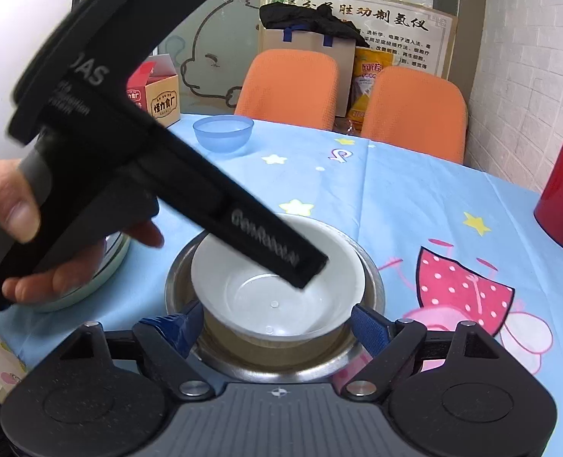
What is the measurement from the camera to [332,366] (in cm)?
12.8

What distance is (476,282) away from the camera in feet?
0.846

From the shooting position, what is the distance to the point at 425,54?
105.3 centimetres

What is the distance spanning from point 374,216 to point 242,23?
1468 millimetres

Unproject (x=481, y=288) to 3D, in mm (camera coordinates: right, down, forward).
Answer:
(218, 64, 251)

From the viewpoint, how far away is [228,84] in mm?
1499

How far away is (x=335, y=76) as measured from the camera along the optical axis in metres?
0.849

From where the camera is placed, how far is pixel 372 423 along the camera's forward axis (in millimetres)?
43

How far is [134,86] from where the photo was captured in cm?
43.6

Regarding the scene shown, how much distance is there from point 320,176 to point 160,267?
0.261 meters

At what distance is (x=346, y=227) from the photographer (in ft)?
1.059

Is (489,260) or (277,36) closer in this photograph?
(489,260)

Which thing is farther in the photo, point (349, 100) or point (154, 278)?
point (349, 100)

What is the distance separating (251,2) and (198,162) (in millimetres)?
1604

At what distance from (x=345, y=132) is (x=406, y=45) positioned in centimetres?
56.7

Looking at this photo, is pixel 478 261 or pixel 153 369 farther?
pixel 478 261

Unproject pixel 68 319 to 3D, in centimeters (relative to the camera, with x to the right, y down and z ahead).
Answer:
(-19.0, 8.0, 19.2)
